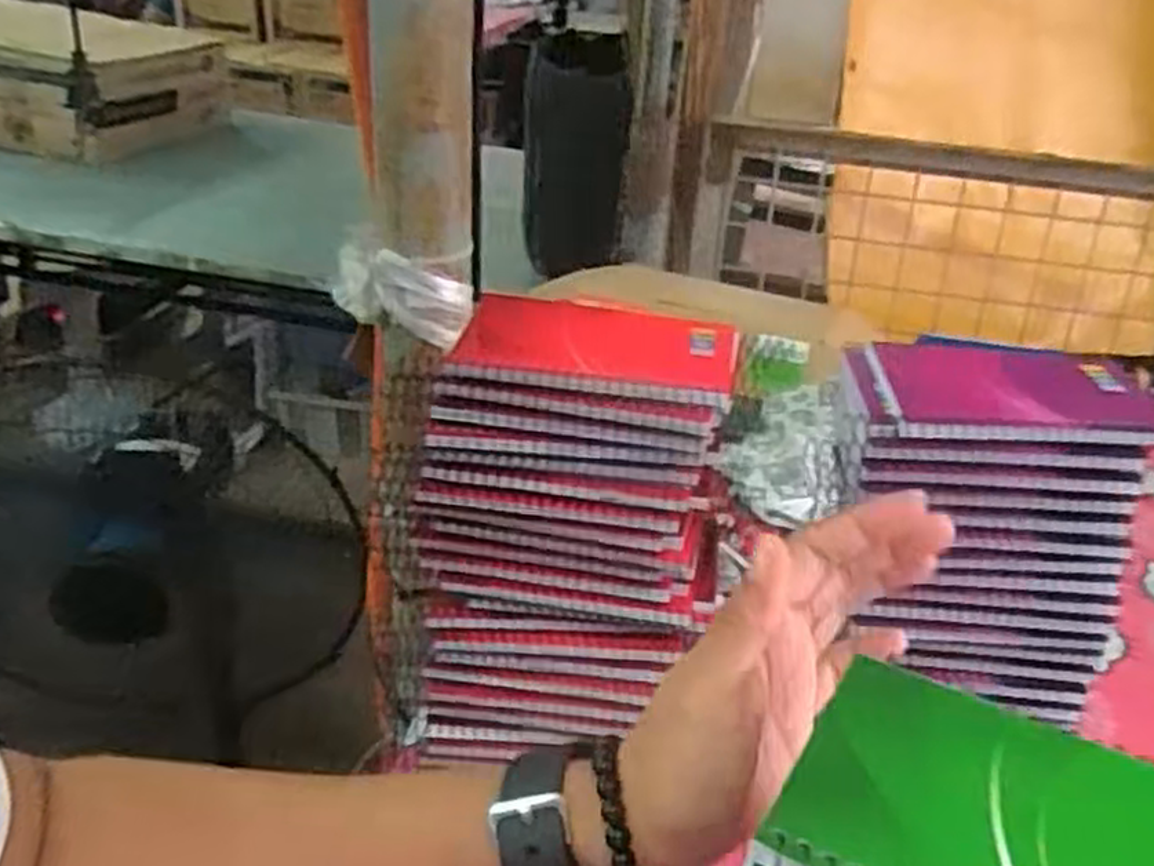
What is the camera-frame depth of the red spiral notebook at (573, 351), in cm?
49.0
